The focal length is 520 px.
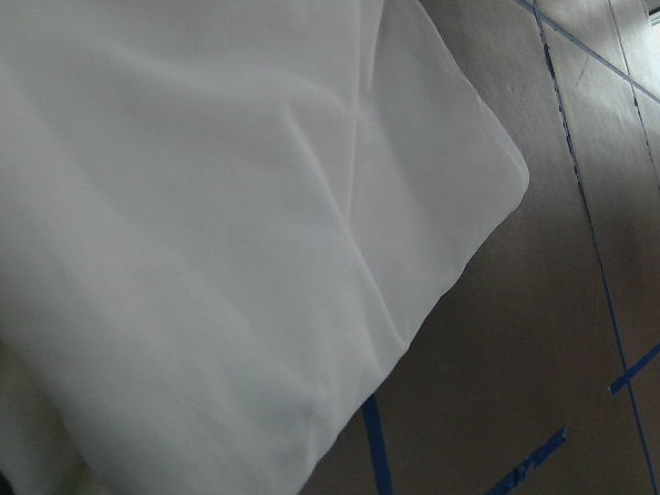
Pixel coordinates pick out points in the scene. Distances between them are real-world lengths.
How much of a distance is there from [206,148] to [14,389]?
0.334 feet

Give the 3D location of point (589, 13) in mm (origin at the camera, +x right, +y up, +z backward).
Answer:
(376, 339, -753)

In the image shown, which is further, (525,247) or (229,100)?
(525,247)

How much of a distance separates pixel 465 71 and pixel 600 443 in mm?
328

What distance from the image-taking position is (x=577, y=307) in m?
0.463

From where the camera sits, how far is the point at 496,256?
370 mm

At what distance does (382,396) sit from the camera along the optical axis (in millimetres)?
249

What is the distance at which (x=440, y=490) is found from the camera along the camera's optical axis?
265 mm

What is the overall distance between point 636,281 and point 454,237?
1.394ft

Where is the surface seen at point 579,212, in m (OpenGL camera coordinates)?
(0.253, 0.036, -0.525)

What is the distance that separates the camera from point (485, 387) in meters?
0.320

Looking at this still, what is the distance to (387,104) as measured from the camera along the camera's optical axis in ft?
0.998

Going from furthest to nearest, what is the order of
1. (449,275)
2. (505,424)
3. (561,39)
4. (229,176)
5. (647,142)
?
1. (647,142)
2. (561,39)
3. (505,424)
4. (449,275)
5. (229,176)

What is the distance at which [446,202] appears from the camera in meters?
0.319

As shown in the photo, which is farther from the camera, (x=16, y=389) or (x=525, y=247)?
(x=525, y=247)

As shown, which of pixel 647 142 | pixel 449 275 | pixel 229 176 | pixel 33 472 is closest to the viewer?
pixel 33 472

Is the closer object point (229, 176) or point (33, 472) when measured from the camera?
point (33, 472)

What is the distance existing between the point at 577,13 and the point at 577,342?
486 millimetres

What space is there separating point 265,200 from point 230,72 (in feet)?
0.176

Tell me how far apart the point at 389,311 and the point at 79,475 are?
0.157 m

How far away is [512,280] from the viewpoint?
379mm

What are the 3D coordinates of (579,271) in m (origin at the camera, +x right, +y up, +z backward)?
(0.235, -0.023, -0.487)

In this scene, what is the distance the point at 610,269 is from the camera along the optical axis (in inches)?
22.05
